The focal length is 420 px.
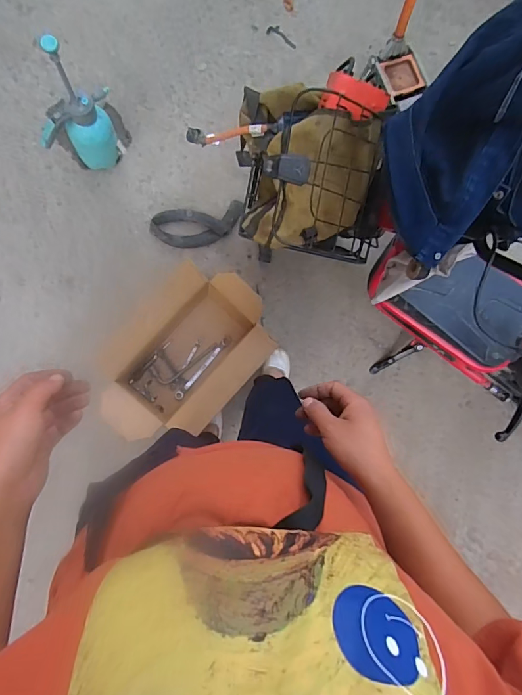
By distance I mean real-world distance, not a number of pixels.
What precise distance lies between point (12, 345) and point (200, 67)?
1086 mm

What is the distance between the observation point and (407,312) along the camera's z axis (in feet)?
4.09

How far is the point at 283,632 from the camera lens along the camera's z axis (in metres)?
0.21

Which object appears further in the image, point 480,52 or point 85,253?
point 85,253

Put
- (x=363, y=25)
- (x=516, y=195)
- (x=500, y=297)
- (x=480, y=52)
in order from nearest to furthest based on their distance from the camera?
(x=480, y=52), (x=516, y=195), (x=500, y=297), (x=363, y=25)

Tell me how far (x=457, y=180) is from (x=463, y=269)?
66.0 centimetres

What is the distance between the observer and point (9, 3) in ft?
4.20

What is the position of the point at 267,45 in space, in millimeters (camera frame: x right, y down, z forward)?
(21, -1033, 1423)

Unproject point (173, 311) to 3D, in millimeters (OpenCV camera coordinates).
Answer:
(-248, -104, 1185)

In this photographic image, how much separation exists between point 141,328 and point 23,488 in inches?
32.55

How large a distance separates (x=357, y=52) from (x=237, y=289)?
1030 mm

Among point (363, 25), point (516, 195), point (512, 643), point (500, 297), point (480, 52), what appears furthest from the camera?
point (363, 25)

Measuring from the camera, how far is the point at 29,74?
1.30 m

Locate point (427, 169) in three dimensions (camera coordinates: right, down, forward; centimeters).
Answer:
(22.7, -24.3, 56.7)

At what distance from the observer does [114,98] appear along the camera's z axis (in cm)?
133.7

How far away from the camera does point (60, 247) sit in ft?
4.35

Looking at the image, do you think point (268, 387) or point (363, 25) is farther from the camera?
point (363, 25)

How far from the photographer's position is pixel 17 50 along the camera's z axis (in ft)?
4.22

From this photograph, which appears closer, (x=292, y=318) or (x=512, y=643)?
(x=512, y=643)

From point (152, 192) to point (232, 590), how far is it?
1357 millimetres

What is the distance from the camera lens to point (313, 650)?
0.680 ft

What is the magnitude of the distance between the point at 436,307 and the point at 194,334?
766 millimetres

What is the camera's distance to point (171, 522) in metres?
0.34
